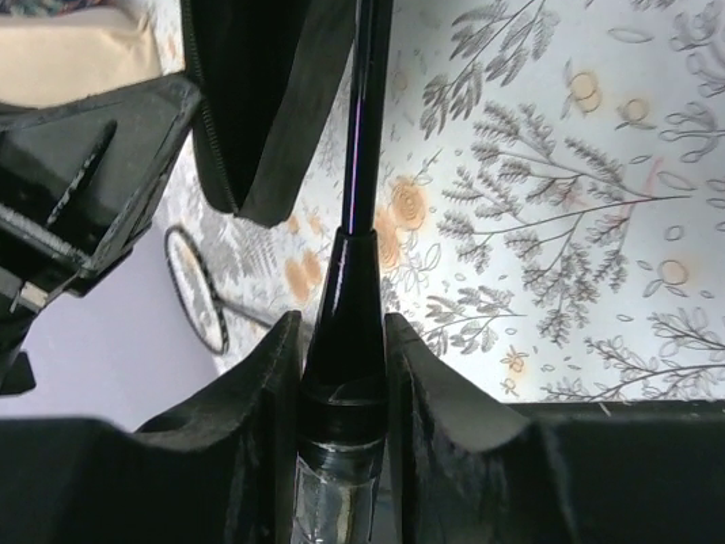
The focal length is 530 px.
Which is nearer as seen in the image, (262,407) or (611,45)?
(262,407)

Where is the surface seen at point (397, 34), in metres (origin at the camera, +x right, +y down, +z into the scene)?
(0.016, -0.112, 0.246)

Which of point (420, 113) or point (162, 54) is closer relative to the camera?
point (420, 113)

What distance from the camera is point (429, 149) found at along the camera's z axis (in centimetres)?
25.7

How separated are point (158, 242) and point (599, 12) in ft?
2.782

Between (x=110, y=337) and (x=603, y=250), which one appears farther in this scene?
(x=110, y=337)

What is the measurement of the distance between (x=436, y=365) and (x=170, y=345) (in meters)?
0.848

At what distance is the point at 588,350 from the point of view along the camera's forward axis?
0.219 metres

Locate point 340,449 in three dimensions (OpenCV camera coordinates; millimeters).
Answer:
(-5, 39, 118)

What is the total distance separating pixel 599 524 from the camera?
3.0 cm

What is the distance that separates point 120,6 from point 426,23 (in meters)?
0.501

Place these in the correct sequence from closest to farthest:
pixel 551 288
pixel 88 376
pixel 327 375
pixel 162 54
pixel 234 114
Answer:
pixel 327 375 < pixel 234 114 < pixel 551 288 < pixel 162 54 < pixel 88 376

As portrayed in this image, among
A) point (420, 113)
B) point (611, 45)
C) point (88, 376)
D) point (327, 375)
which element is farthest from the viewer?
point (88, 376)

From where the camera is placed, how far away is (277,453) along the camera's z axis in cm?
8.6

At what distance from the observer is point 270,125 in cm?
19.7

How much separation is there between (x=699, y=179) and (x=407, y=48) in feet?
0.454

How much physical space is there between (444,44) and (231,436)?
206 mm

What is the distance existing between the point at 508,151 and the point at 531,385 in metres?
0.112

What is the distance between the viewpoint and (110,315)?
849 mm

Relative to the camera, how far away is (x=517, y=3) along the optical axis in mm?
190

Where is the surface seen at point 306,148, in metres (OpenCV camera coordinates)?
(-0.023, -0.049, 0.210)

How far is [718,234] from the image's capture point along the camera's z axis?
162 millimetres

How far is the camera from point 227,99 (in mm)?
194
